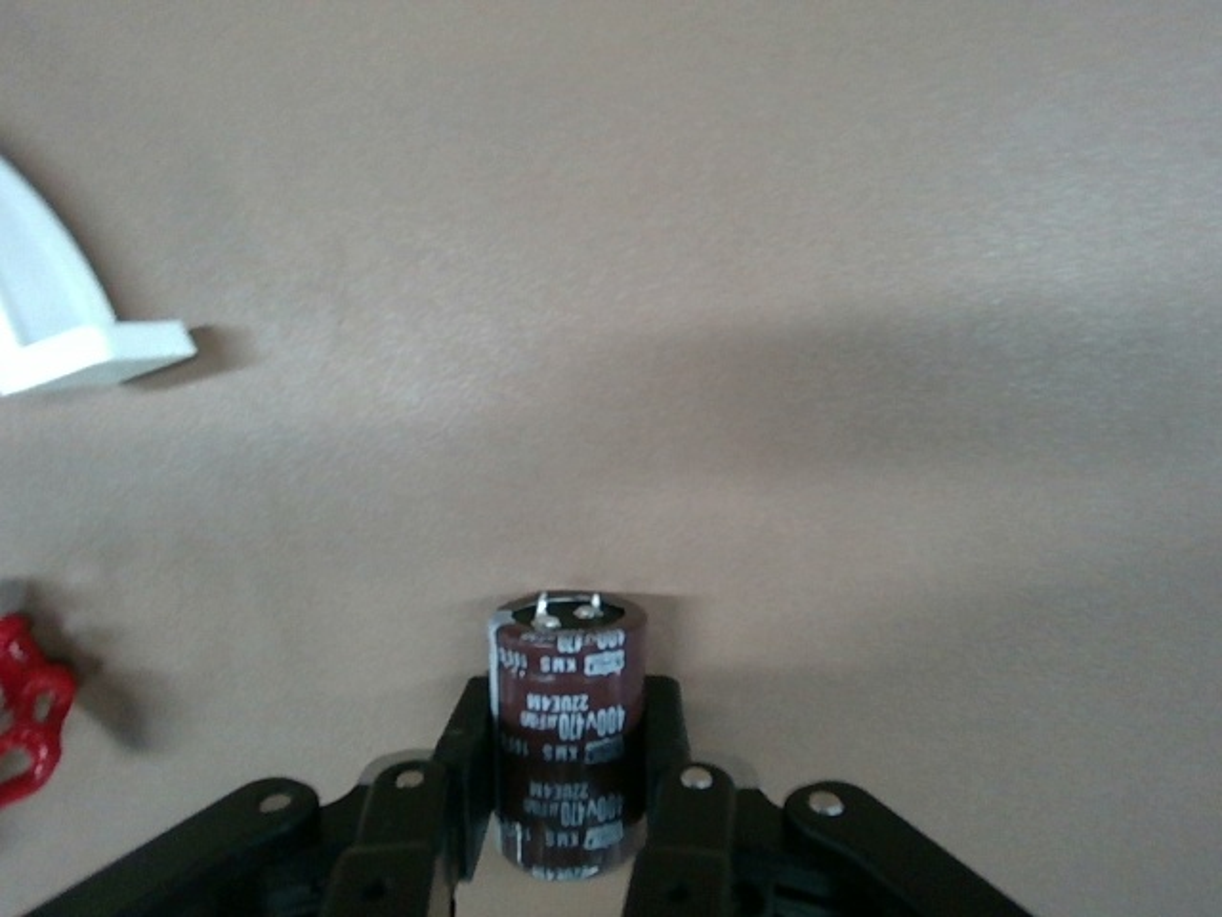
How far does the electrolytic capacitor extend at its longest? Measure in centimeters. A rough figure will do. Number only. 5
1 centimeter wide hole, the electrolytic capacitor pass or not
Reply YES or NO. NO
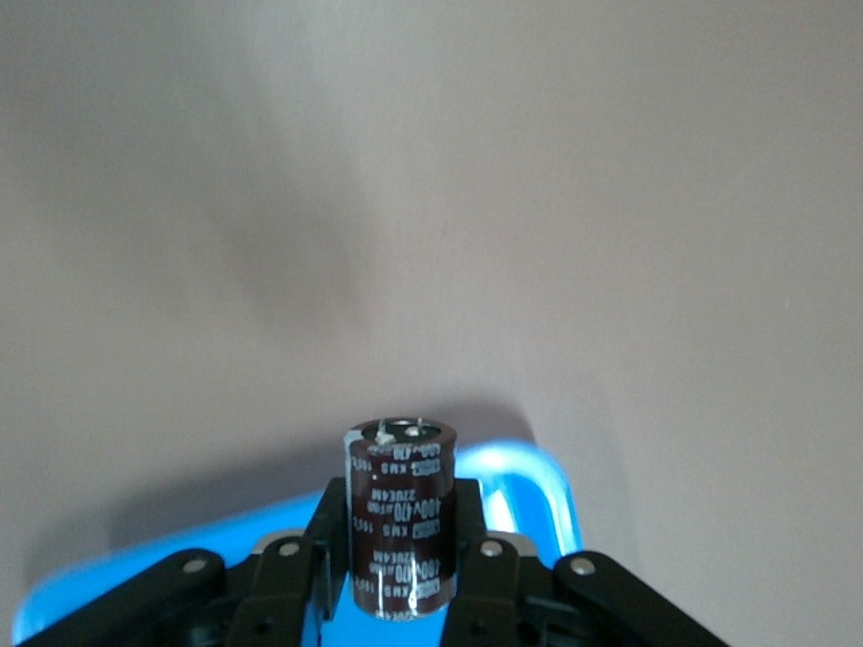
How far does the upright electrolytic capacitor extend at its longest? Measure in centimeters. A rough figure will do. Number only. 5
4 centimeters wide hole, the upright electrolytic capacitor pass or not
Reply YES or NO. YES
